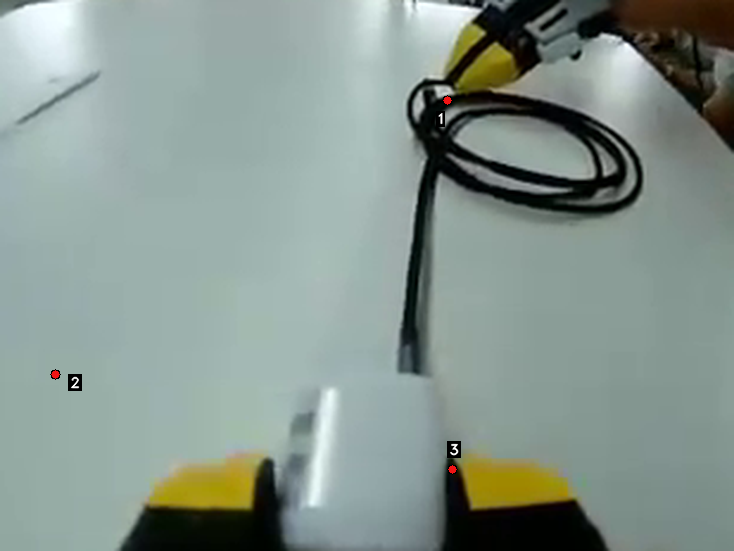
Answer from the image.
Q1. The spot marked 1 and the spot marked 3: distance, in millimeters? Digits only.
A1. 278

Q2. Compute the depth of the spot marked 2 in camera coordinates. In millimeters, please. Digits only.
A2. 151

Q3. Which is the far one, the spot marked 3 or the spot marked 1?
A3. spot marked 1

